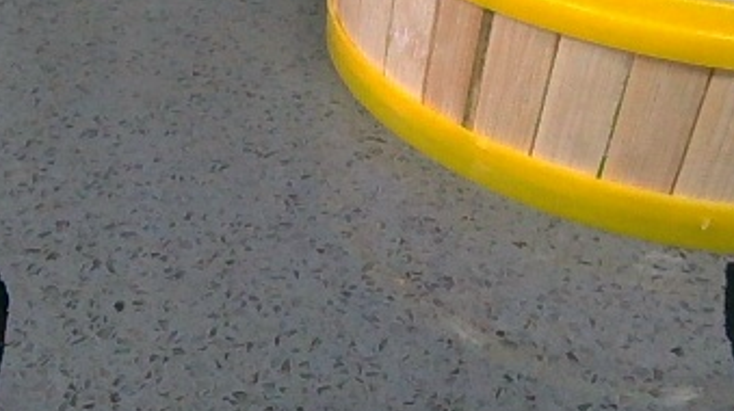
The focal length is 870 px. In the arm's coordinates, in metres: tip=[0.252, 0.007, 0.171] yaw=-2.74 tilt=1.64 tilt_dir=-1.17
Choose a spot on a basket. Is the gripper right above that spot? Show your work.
Basket: at (644, 109)
Spot straight below the gripper: below the image
Offset right in the image ~ 0.079 m
Offset up in the image ~ 0.104 m
Image right, in the arm's axes = (cos(yaw), sin(yaw)) = (cos(-2.74), sin(-2.74)) = (-0.920, -0.391)
Image up, in the arm's axes = (-sin(yaw), cos(yaw)) = (0.391, -0.920)
Move = offset right * image right + offset up * image up = 0.079 * (-0.920, -0.391) + 0.104 * (0.391, -0.920) = (-0.032, -0.127) m
Goal = tip + move = (0.252, 0.007) + (-0.032, -0.127) = (0.220, -0.120) m
Length of the move = sqrt((-0.032)**2 + (-0.127)**2) = 0.131 m
Lined up (within 0.02 m)? 0.131 >= 0.02, so no
